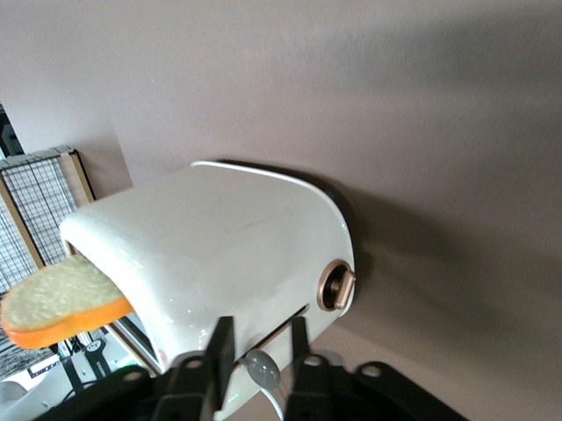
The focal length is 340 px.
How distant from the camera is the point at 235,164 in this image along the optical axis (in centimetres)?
35.7

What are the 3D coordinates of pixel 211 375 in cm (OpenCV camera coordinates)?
(-2.4, 5.3, 10.8)

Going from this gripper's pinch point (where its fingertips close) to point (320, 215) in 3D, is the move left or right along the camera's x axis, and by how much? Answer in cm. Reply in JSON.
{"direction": "right", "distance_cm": 3.5}

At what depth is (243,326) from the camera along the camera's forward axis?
0.194 meters

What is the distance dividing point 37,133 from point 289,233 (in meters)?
1.072

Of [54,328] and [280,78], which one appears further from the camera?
[280,78]

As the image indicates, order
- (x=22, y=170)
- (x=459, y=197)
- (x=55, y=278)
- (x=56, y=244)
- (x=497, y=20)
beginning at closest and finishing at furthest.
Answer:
(x=497, y=20) → (x=459, y=197) → (x=55, y=278) → (x=22, y=170) → (x=56, y=244)

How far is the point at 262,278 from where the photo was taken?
20.6 cm

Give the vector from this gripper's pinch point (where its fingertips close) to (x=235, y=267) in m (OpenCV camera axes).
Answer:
(-0.019, -0.020, 0.046)

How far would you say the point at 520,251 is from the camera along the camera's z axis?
0.195 metres

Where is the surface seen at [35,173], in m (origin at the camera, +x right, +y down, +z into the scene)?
(-0.580, -0.089, 0.779)

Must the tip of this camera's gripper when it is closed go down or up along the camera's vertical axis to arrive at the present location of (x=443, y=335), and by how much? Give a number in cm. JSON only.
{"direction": "down", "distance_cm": 4.1}

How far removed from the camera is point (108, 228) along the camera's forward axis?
237 millimetres

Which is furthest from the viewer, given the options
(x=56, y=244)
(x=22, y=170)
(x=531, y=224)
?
(x=56, y=244)

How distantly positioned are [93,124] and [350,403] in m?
0.673

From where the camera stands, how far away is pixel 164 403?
3.21 inches

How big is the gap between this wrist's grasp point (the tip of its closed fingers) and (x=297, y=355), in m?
0.043

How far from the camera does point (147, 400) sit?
0.269 feet

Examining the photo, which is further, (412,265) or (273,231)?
(412,265)

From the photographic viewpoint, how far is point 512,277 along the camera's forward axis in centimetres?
20.4

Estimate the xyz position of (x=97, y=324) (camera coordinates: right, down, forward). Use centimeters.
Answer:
(-11.7, 7.1, 21.0)

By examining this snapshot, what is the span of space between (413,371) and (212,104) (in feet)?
1.030

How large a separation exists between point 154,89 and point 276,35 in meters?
0.222

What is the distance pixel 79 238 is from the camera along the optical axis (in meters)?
0.253

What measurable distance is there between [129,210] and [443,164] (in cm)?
22.7

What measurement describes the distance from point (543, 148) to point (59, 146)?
0.947m

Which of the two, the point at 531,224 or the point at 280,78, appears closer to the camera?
the point at 531,224
